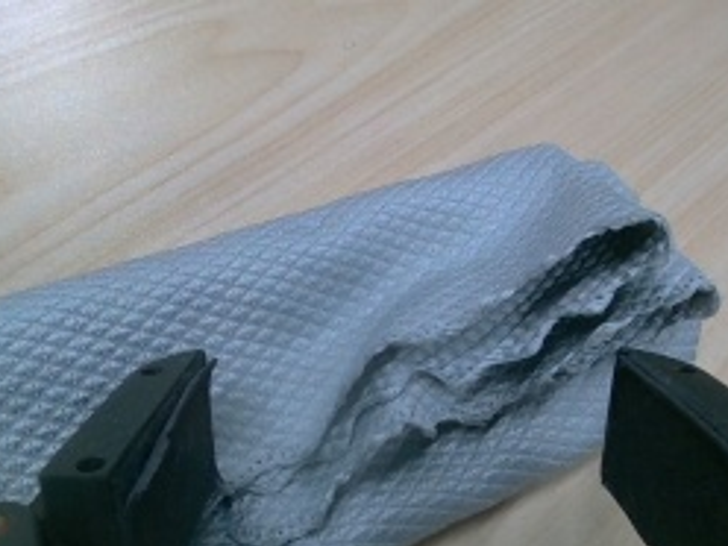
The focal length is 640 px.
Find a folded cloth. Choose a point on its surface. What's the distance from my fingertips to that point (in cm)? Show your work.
Where the fingertips would meet: at (403, 394), depth ~ 11.4 cm
Folded cloth: at (344, 365), depth ~ 11.5 cm
Forward = object depth - fingertip depth = 11.5 - 11.4 = 0.1 cm
Right of the fingertips ~ -1.0 cm
Down from the fingertips ~ -0.5 cm
Straight-line distance = sqrt(forward**2 + right**2 + down**2) = sqrt(0.1**2 + (-1.0)**2 + (-0.5)**2) = 1.1 cm
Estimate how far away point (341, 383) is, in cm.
11.3
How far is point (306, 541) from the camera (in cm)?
10.3
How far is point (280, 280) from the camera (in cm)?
11.6
